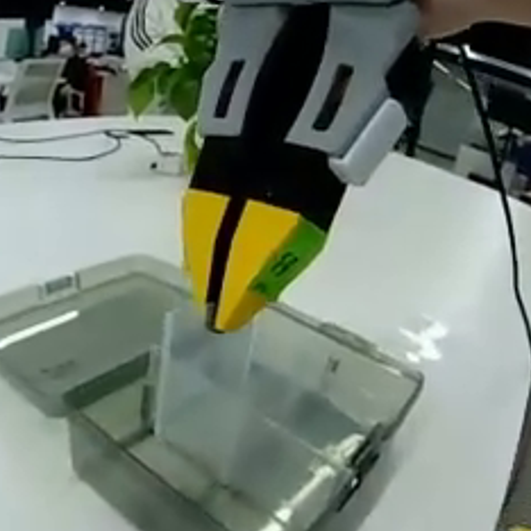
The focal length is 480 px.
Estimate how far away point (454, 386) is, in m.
0.345
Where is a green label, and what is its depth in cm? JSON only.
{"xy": [307, 241], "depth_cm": 15.3}
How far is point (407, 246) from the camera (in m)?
0.640
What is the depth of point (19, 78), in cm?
237.8
